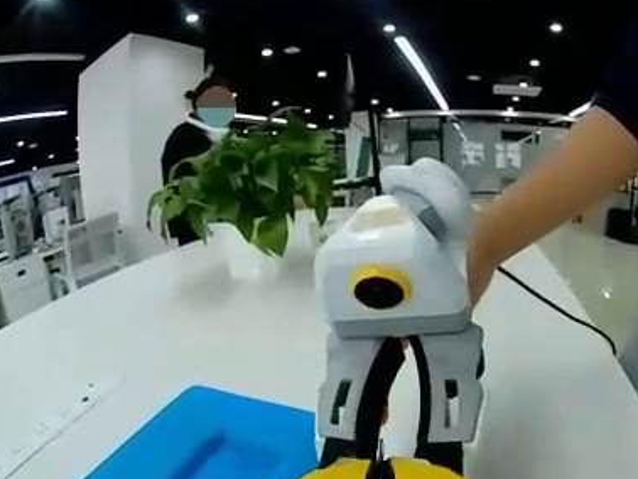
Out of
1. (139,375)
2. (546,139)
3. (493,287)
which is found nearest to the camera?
(139,375)

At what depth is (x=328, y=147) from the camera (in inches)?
28.53

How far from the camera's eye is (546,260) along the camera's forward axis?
692 mm

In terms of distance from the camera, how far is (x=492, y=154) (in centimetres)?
530.0

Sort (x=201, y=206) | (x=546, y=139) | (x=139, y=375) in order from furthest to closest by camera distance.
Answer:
1. (x=546, y=139)
2. (x=201, y=206)
3. (x=139, y=375)

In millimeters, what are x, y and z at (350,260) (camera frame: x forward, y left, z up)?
(156, -14, -9)

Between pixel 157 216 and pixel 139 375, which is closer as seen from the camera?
pixel 139 375

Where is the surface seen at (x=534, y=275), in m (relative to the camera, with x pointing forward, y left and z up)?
(0.598, -0.414, -0.059)

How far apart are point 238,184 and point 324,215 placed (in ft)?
0.673

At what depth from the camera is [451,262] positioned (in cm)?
16.0

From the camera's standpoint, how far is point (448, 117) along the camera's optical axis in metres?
5.412

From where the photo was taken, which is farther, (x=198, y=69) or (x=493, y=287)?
(x=198, y=69)

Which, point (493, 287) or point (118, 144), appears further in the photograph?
point (118, 144)

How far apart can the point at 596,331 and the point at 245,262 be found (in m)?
0.645

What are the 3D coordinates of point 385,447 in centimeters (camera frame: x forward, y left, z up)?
(23.9, -4.8, -16.1)

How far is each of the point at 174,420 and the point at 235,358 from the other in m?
0.176

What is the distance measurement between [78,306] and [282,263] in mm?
525

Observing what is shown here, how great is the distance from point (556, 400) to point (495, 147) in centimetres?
591.9

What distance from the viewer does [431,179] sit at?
0.166 m

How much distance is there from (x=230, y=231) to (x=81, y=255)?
210.3 cm

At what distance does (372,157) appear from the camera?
2106mm

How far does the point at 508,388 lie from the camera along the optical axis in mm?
284

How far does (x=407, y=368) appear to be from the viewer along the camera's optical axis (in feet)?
1.147
